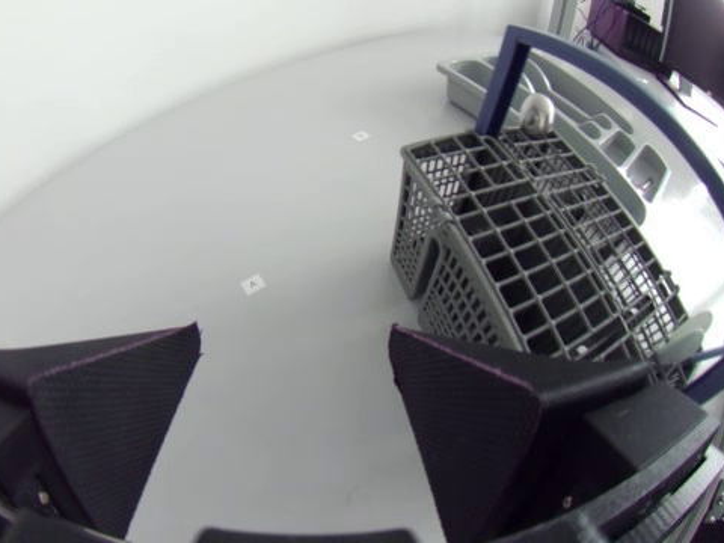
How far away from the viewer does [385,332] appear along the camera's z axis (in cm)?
27.0

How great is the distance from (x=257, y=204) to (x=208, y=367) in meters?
0.174

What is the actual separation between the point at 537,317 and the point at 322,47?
62.7 centimetres

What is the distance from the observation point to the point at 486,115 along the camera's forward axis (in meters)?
0.206

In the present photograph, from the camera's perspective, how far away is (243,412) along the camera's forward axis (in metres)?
0.227

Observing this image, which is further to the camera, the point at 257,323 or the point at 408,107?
the point at 408,107

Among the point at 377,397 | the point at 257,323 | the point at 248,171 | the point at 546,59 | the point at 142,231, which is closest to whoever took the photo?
the point at 377,397

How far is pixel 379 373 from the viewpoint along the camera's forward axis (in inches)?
9.89

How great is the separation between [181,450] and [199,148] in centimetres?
35.8

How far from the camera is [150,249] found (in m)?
0.299

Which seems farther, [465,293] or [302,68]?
[302,68]

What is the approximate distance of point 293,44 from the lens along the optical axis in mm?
516

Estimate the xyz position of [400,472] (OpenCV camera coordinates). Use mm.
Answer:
(32, 142, 212)

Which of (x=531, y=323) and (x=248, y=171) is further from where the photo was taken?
(x=248, y=171)

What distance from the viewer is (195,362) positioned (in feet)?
0.318

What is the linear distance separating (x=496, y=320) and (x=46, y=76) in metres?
0.584

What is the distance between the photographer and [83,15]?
242 mm

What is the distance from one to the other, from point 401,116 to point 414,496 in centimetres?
43.3

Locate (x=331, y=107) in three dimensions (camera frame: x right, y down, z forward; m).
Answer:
(-0.038, -0.228, 0.438)

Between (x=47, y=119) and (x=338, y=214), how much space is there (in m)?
0.464

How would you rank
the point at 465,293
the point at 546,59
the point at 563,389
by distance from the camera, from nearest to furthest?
the point at 563,389 → the point at 465,293 → the point at 546,59

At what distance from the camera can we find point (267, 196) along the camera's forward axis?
0.342m

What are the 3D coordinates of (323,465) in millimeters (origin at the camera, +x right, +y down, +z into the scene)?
(-22, 137, 212)
